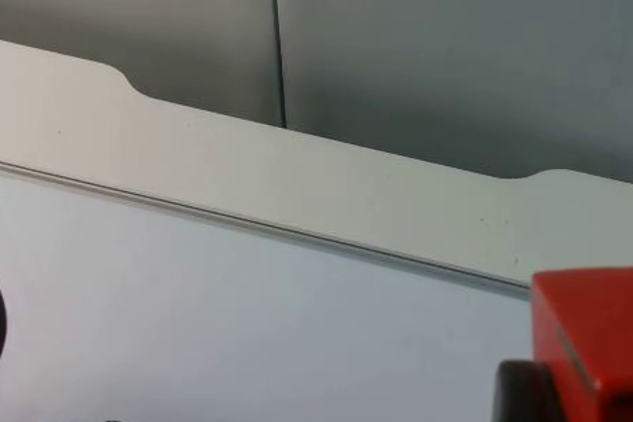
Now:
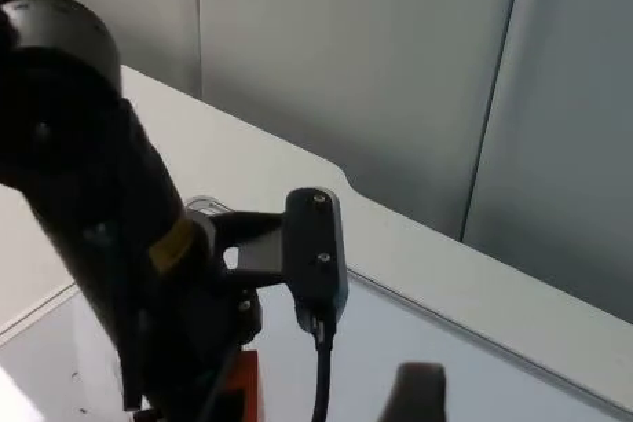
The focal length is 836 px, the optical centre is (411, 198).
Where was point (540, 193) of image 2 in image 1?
[357, 56]
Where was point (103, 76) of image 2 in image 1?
moved
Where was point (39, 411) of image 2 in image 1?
out of view
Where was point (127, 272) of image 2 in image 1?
moved
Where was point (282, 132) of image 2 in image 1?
[38, 45]
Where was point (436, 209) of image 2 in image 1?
[248, 97]
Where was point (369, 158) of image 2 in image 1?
[152, 55]
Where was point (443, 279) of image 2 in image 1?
[272, 184]
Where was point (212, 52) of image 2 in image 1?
out of view
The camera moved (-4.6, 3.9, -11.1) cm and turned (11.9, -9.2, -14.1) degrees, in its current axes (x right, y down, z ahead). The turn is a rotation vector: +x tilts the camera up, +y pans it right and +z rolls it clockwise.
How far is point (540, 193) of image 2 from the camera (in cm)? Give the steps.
Match in image 1: (357, 56)
Lens distortion: small
Without the rotation = (357, 56) rotated by (-11.9, 9.2, 14.1) degrees = (505, 237)
Disparity in y = 237 - 193 = 44 px
Pixels from centre = 237 - 198 = 39 px
Depth = (focal length * move down - pixels from centre * move ahead) / disparity = (836 * 3.9 - 39 * (-11.1)) / 44 = (3260.4 - (-432.9)) / 44 = 3693.3 / 44 = 83.9 cm
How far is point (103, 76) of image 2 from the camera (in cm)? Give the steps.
Match in image 1: it moved, so can't triangulate
Depth ≈ 29.6 cm
